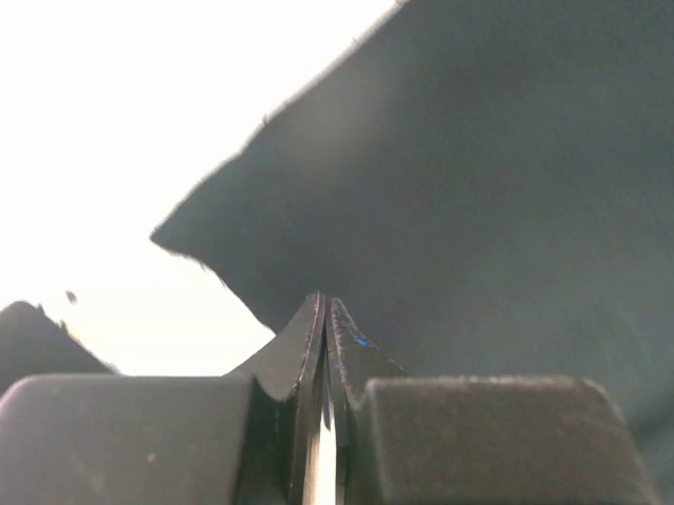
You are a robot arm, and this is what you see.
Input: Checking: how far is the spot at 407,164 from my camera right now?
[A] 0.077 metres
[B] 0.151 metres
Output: [B] 0.151 metres
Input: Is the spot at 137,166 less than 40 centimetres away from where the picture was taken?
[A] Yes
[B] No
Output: [A] Yes
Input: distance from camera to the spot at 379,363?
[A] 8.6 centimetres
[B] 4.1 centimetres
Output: [A] 8.6 centimetres
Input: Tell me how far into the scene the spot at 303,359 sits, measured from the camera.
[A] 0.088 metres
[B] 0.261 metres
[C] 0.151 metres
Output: [A] 0.088 metres
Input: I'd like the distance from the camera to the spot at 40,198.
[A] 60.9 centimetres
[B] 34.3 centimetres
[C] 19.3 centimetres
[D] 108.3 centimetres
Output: [C] 19.3 centimetres
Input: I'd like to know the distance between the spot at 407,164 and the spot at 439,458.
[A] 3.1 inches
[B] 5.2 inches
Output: [B] 5.2 inches
